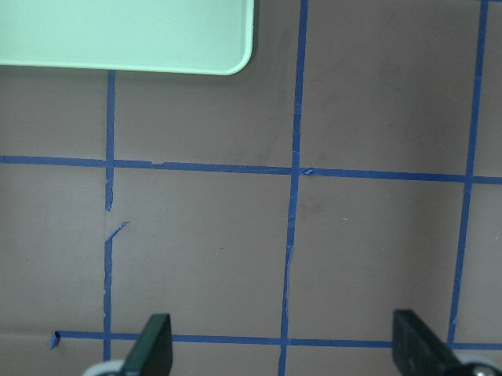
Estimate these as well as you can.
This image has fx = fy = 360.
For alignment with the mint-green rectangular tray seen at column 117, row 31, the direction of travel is left.
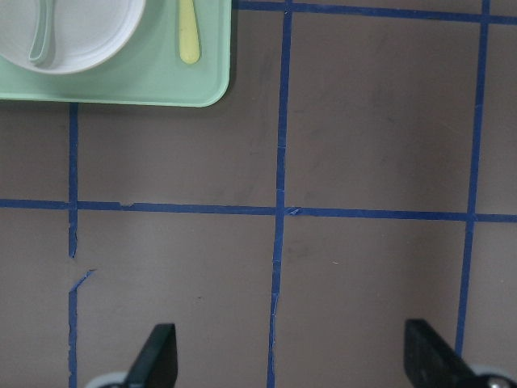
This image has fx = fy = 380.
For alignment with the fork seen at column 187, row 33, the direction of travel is left.
